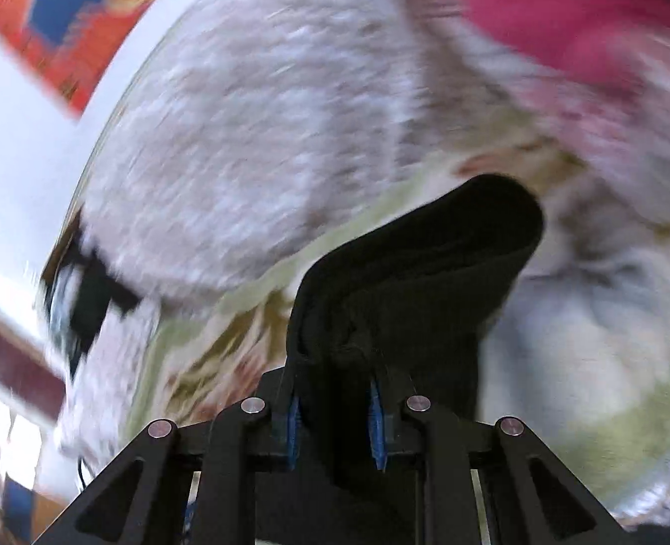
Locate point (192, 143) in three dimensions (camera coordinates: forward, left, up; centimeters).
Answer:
(51.0, 27.5, 24.9)

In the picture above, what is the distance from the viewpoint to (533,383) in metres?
0.18

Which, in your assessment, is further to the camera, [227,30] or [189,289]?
[189,289]

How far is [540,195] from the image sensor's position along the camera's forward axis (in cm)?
27.6

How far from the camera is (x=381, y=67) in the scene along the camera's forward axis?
39.7cm

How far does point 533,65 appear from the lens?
0.26 meters

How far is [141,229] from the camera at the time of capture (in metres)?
0.62

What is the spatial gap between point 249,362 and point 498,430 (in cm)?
46.0

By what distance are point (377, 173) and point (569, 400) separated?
0.45 m

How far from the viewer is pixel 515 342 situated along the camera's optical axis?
20.7 centimetres

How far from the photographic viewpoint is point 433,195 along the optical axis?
38.9cm

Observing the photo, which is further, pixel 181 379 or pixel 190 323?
pixel 190 323

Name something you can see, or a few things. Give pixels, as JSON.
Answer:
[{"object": "pants", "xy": [414, 278]}]

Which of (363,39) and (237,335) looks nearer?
(363,39)

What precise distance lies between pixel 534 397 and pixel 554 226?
166 mm

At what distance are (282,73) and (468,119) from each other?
31.5 centimetres

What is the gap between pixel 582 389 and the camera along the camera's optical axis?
146mm

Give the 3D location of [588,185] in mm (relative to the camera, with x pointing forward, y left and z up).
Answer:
(232, -268, 90)
